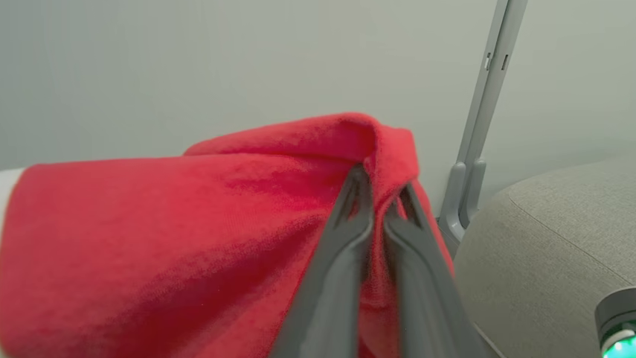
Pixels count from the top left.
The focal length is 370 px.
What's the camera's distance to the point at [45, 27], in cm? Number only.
45.4
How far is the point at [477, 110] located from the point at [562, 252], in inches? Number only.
16.5
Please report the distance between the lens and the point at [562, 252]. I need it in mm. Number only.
445
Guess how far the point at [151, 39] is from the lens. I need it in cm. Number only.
49.8
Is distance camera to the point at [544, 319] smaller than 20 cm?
nope
